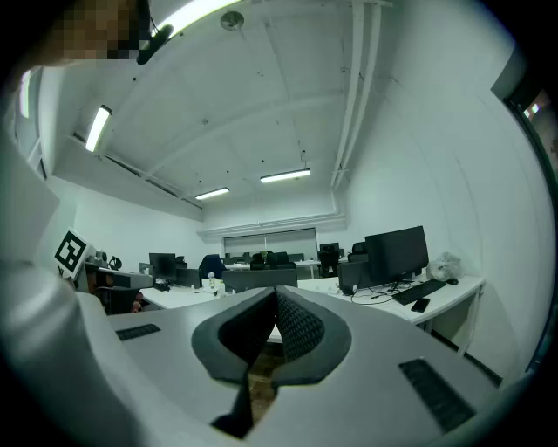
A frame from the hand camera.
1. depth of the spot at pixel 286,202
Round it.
Roughly 4.3 meters
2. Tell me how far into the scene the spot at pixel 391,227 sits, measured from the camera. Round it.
Roughly 1.6 meters
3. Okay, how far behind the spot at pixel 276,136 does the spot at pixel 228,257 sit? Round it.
Roughly 2.4 meters
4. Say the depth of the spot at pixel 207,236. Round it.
Roughly 5.0 meters
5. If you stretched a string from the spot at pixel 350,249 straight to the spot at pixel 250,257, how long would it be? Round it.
Roughly 3.3 meters
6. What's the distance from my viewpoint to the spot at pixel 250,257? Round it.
Roughly 4.6 meters
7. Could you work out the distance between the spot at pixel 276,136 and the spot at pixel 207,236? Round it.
Roughly 4.6 meters
